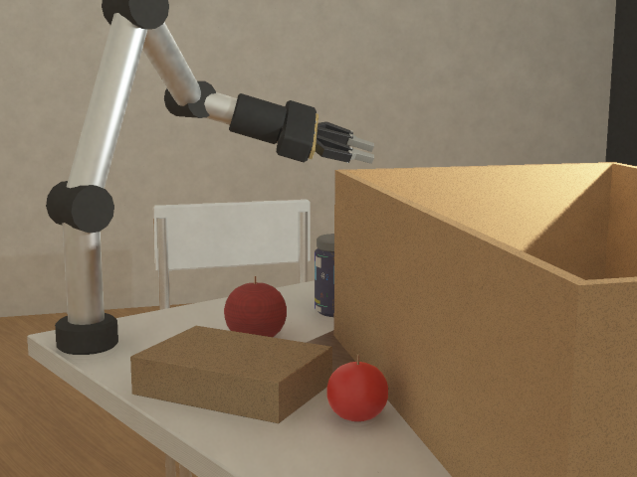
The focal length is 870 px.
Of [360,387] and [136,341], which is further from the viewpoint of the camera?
[136,341]

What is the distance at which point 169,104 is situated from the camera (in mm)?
1381

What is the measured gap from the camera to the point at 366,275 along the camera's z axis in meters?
0.988

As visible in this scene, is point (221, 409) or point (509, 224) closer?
point (221, 409)

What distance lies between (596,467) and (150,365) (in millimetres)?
512

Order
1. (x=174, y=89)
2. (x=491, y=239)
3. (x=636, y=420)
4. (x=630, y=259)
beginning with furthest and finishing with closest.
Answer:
1. (x=174, y=89)
2. (x=630, y=259)
3. (x=491, y=239)
4. (x=636, y=420)

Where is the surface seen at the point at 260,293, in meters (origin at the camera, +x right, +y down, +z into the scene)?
(-0.073, 0.069, 1.099)

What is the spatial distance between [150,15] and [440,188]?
1.387 ft

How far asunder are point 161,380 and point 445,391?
1.056ft

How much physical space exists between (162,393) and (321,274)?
0.359 m

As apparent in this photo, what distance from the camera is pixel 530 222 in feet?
3.848

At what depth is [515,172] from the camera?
115.3 centimetres

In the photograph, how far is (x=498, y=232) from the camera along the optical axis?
3.821ft

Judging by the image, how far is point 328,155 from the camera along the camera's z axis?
1.387m

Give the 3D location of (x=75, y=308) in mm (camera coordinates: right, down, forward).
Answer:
(-299, 86, 1078)

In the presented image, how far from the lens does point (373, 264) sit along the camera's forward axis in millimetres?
959

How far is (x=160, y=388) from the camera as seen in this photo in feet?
3.049

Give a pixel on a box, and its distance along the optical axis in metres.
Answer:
(233, 373), 0.888 metres
